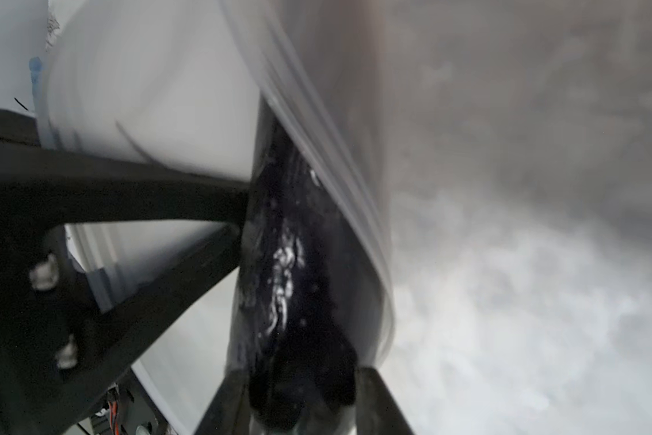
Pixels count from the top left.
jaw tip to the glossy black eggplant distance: 24 mm
